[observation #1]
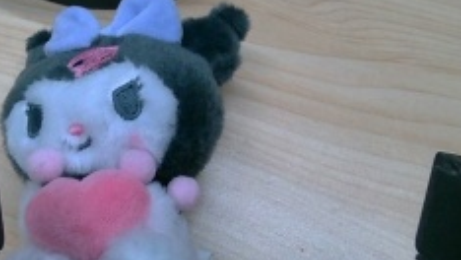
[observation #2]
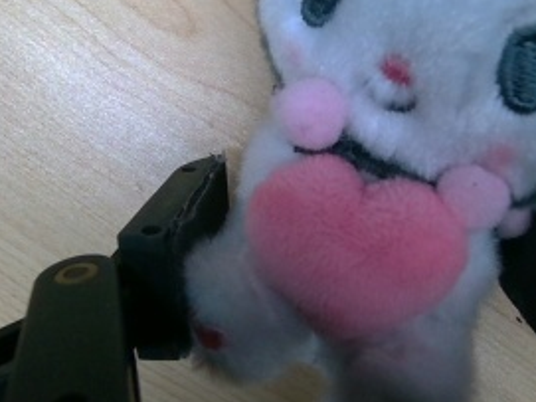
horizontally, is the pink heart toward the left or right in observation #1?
Left

